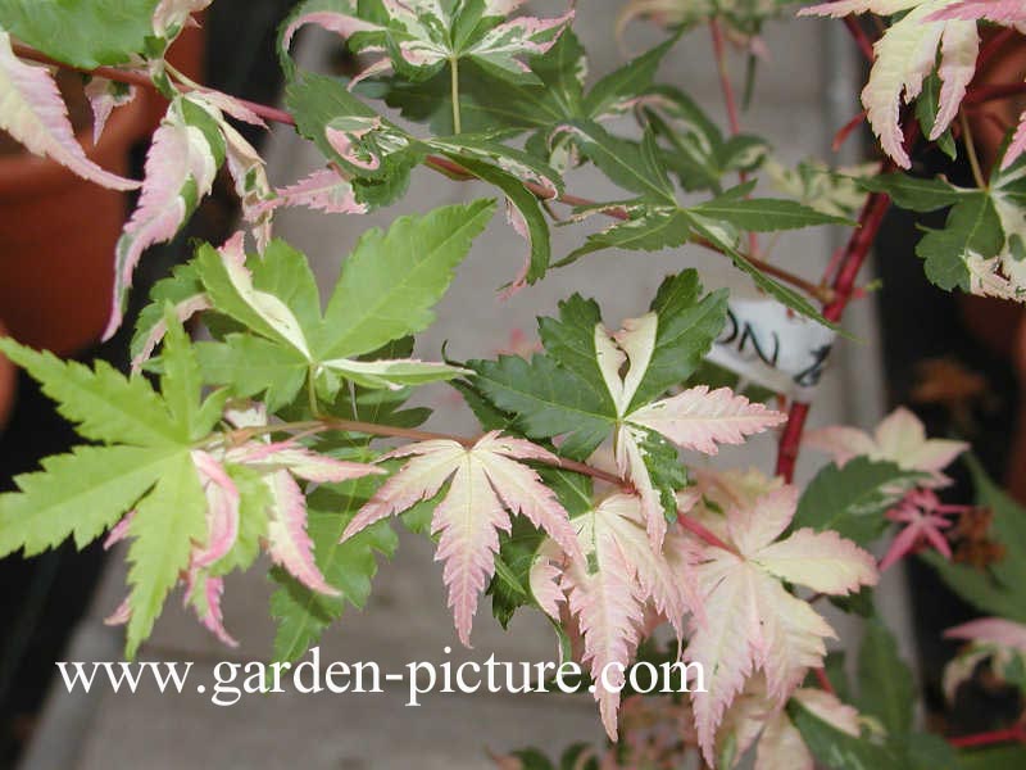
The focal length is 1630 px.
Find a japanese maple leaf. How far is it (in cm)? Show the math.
Location: (228, 515)
Opposite edges: (121, 623), (308, 451)
Size in pixels = √((308 − 121)² + (623 − 451)²) = 254 px
Physical size ≈ 5.1 cm
Distance from the camera = focal length × physical size ÷ size in pixels = 1630 × 5.1 ÷ 254 = 32.7 cm
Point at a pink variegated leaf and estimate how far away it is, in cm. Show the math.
Location: (617, 589)
Opposite edges: (607, 730), (627, 494)
Size in pixels = √((627 − 607)² + (730 − 494)²) = 237 px
Physical size ≈ 5.2 cm
Distance from the camera = focal length × physical size ÷ size in pixels = 1630 × 5.2 ÷ 237 = 35.8 cm
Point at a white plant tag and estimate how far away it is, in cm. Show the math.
Location: (773, 347)
Opposite edges: (725, 326), (825, 368)
Size in pixels = √((825 − 725)² + (368 − 326)²) = 108 px
Physical size ≈ 2.9 cm
Distance from the camera = focal length × physical size ÷ size in pixels = 1630 × 2.9 ÷ 108 = 43.8 cm
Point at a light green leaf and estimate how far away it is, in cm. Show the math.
Location: (162, 543)
Opposite edges: (128, 656), (187, 453)
Size in pixels = √((187 − 128)² + (656 − 453)²) = 211 px
Physical size ≈ 4.1 cm
Distance from the camera = focal length × physical size ÷ size in pixels = 1630 × 4.1 ÷ 211 = 31.7 cm
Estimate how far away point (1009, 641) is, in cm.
52.8
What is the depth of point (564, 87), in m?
0.434
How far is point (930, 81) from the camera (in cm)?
36.3
